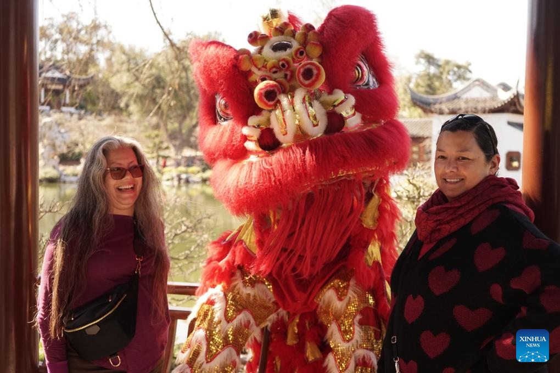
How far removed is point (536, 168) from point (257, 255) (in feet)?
3.34

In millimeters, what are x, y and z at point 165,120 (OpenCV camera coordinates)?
(-1848, -1059, 7984)

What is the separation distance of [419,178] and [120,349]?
274 centimetres

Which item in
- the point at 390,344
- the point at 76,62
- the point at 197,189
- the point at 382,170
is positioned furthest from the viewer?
the point at 197,189

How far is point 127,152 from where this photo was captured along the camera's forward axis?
5.96 ft

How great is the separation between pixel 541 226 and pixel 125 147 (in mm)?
1484

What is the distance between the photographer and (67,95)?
22.9 feet

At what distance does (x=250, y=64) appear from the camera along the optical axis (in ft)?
5.72

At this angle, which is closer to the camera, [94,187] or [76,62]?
[94,187]

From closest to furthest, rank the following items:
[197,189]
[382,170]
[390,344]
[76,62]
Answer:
[390,344], [382,170], [76,62], [197,189]

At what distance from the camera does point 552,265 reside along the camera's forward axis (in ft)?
3.65

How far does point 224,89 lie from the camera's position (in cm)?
176

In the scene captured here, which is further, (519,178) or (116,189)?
(519,178)

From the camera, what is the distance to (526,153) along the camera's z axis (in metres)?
1.76

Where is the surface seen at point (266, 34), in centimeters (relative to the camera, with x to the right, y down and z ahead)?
(-5, -55, 179)

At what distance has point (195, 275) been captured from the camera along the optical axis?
641cm

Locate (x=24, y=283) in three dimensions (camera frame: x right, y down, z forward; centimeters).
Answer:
(-105, 40, 204)

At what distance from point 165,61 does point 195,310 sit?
484 centimetres

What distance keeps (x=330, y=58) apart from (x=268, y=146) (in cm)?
37

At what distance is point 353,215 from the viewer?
174 centimetres

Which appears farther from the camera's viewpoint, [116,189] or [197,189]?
[197,189]

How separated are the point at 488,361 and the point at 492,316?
107mm

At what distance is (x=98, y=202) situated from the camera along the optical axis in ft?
5.67
